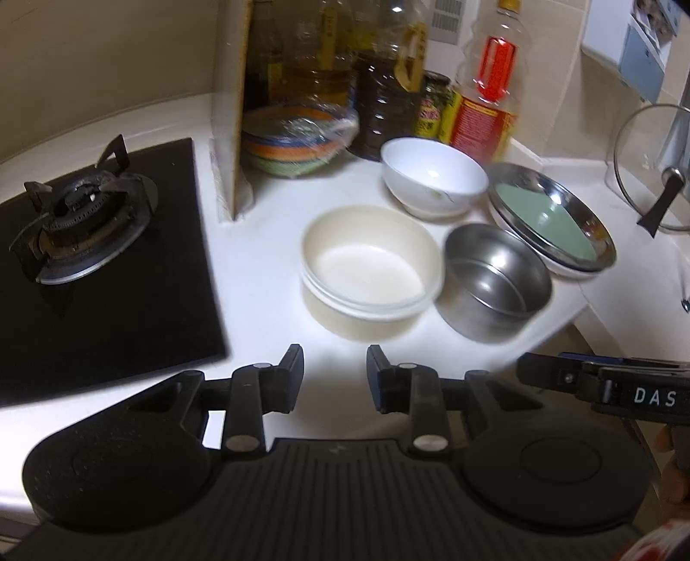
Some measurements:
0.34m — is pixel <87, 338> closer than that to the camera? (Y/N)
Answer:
Y.
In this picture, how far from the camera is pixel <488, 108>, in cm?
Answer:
37cm.
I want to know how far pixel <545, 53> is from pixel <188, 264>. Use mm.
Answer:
586mm.
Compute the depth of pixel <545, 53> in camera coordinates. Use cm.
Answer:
34cm.
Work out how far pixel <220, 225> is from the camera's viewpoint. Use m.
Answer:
0.33m.
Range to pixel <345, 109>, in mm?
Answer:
391mm.
